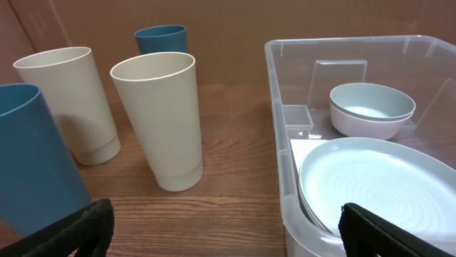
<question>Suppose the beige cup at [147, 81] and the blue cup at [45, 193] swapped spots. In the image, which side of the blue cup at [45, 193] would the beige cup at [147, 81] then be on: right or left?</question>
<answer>left</answer>
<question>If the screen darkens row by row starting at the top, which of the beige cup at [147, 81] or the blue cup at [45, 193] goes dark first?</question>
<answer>the beige cup</answer>
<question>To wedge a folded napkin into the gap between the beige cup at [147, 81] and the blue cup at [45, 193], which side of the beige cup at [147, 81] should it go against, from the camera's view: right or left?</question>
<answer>left</answer>
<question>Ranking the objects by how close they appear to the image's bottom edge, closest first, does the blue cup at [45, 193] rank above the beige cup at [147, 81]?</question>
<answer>yes</answer>
